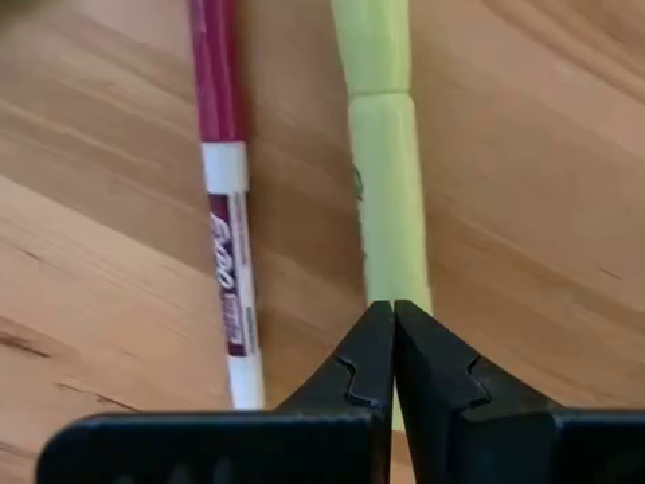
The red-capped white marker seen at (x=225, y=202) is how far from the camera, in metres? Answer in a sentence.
In this image, the depth of the red-capped white marker seen at (x=225, y=202) is roughly 0.121 metres.
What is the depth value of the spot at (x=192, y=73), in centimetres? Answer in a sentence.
The spot at (x=192, y=73) has a depth from the camera of 12.2 centimetres.
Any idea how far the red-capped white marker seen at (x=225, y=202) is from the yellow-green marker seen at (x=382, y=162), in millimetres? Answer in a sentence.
The Euclidean distance from the red-capped white marker seen at (x=225, y=202) to the yellow-green marker seen at (x=382, y=162) measures 44 millimetres.
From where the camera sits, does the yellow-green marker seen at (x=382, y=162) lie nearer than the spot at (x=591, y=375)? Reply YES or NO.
YES
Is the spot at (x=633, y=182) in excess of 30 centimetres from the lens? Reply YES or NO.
NO
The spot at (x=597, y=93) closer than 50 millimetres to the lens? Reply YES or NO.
NO
